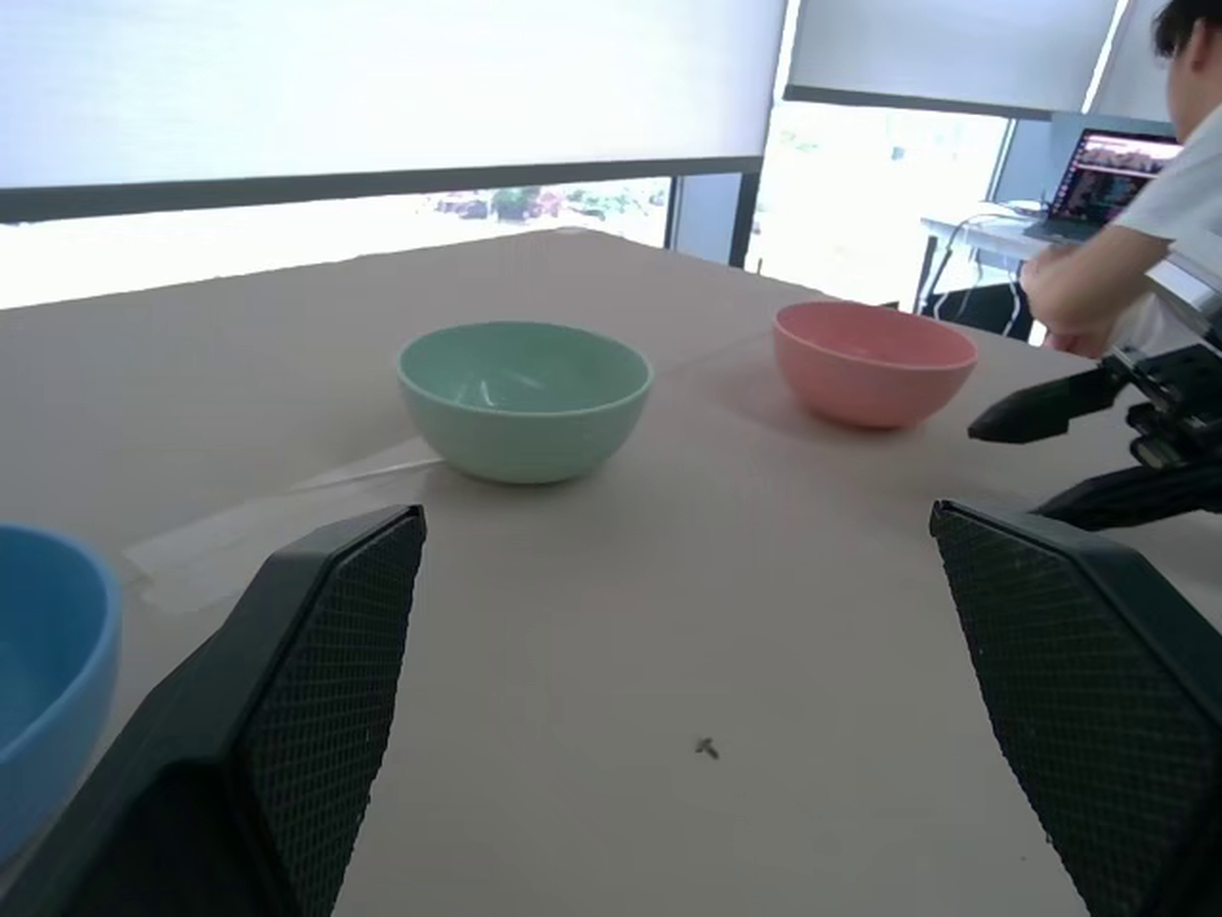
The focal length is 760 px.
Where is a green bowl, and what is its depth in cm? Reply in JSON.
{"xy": [526, 396], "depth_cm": 46.3}
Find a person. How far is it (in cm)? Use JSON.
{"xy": [1146, 213], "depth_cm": 73.6}
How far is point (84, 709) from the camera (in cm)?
19.5
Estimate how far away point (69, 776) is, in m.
0.20
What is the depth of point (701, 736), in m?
0.25
